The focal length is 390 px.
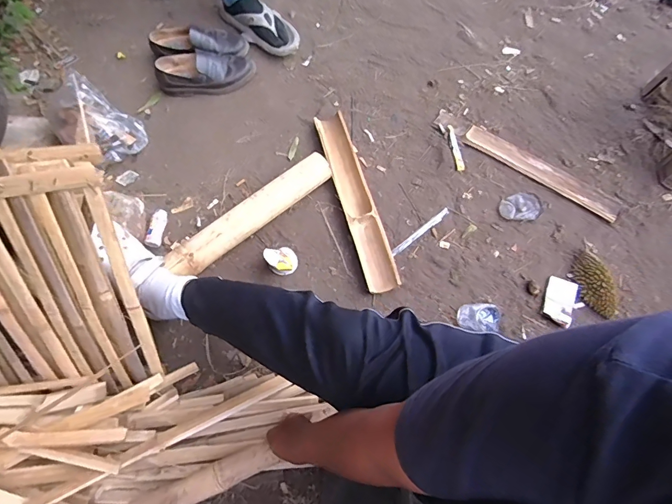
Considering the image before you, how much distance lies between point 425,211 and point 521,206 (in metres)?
0.24

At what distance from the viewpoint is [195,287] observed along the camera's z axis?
0.72 meters

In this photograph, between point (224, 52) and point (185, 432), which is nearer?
point (185, 432)

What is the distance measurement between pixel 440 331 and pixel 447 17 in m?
1.17

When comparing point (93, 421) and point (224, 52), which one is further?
point (224, 52)

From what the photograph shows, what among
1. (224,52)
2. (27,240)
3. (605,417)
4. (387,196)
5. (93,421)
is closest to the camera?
(605,417)

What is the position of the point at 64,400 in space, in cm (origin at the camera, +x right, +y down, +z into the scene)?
(-49.6, 27.0, 71.9)

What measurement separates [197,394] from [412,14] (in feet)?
4.16

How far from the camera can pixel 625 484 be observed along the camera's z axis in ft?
0.60

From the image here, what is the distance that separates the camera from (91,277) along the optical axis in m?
0.66

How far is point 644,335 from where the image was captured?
0.19 m

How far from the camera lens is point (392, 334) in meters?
0.51

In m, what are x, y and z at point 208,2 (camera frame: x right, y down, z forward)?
(-0.391, -0.764, 1.210)

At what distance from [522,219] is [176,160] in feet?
3.03

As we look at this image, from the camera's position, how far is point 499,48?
1224mm

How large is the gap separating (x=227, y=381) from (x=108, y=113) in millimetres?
755

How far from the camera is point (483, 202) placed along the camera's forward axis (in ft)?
3.36

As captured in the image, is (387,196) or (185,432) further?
(387,196)

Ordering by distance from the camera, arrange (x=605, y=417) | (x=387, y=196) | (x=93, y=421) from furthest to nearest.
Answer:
(x=387, y=196) → (x=93, y=421) → (x=605, y=417)

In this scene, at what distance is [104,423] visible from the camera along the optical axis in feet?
2.36

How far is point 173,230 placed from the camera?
0.98 meters

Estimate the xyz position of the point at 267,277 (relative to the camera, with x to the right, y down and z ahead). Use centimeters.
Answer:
(-16.5, 6.2, 95.0)

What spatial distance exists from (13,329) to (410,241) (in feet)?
2.65
